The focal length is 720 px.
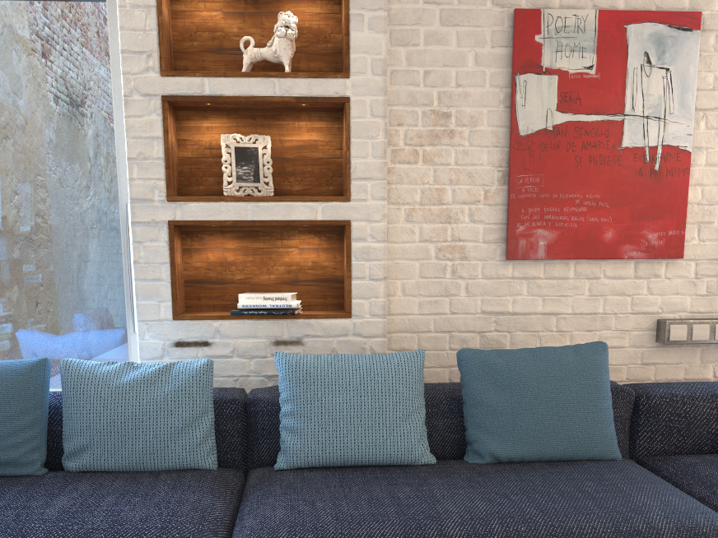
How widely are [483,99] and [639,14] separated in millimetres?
675

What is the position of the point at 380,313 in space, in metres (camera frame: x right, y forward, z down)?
(0.08, 2.80, 0.18)

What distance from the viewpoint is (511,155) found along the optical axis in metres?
2.97

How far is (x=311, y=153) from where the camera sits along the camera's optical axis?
2.95m

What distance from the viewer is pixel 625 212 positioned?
3012 mm

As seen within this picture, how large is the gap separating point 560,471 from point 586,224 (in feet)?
3.74

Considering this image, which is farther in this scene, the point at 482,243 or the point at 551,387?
the point at 482,243

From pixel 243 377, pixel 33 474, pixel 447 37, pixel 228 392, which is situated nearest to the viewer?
pixel 33 474

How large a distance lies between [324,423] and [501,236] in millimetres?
1161

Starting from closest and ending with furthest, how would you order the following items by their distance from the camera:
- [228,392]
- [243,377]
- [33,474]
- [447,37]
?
[33,474]
[228,392]
[243,377]
[447,37]

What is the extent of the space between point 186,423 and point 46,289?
1046mm

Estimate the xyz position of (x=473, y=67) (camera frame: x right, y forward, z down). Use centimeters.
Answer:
(45, 299, -77)

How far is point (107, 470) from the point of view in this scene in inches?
91.0

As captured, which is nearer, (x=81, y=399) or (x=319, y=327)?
(x=81, y=399)

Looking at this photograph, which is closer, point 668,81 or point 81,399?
point 81,399

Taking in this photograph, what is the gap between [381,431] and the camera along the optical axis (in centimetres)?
234

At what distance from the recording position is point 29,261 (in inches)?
117

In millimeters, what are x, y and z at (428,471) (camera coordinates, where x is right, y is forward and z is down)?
(229, 2279, 659)

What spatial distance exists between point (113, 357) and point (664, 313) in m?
2.34

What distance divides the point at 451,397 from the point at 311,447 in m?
0.57

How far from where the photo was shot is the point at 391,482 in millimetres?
2167

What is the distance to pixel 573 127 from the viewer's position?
299 centimetres

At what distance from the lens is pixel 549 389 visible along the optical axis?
7.93ft
